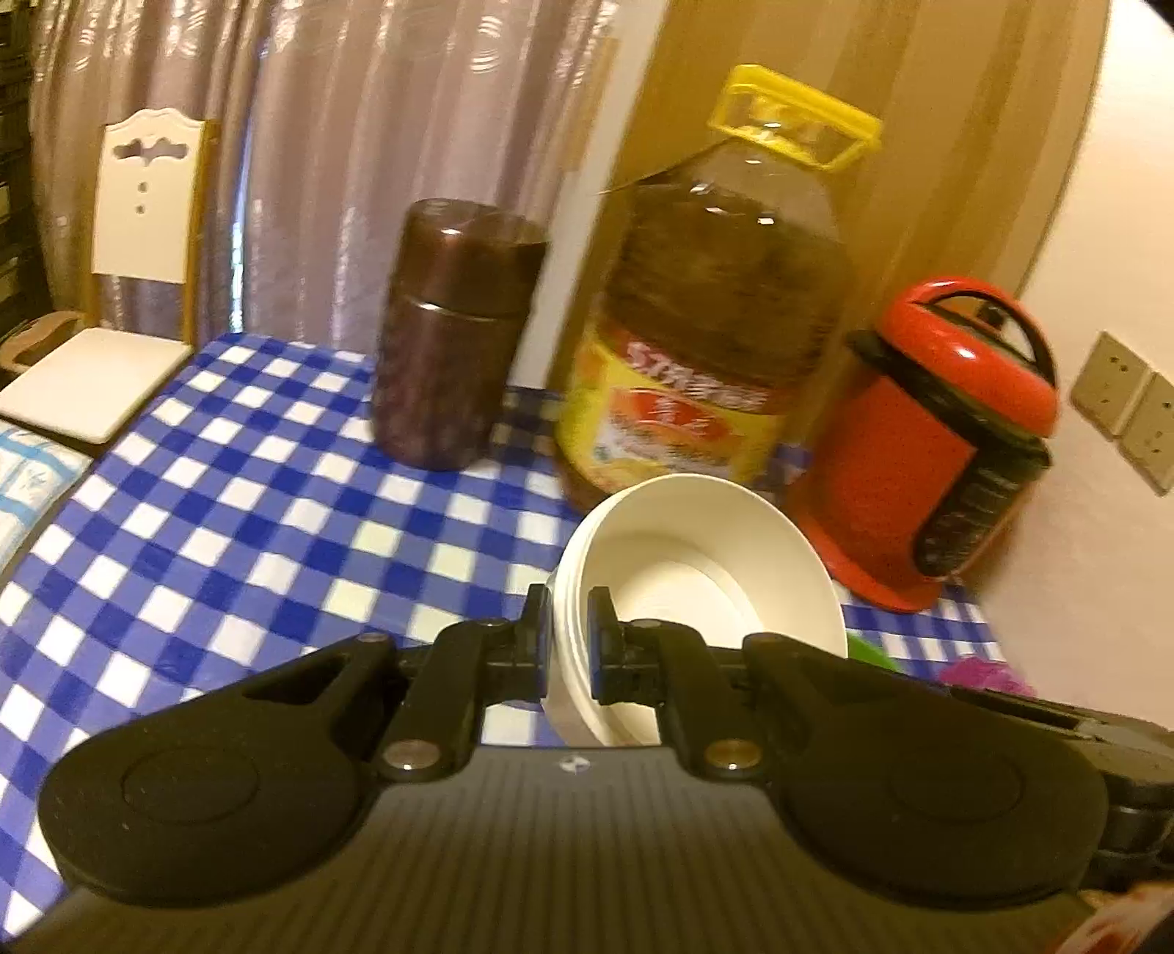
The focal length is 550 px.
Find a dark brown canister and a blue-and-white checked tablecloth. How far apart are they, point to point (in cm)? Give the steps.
Dark brown canister: pixel (456, 346), depth ≈ 37.8 cm
Blue-and-white checked tablecloth: pixel (243, 529), depth ≈ 32.3 cm
Difference in the image plane ≈ 19.1 cm
Depth difference = 37.8 − 32.3 = 5.5 cm
Straight-line distance = √(difference in the image plane² + depth difference²) = √(19.1² + 5.5²) = 19.9 cm
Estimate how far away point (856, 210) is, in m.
0.44
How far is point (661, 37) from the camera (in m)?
0.35
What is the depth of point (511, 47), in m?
0.96
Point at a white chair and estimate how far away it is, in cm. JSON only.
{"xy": [140, 213], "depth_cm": 84.4}
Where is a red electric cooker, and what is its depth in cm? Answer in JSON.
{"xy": [947, 448], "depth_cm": 35.2}
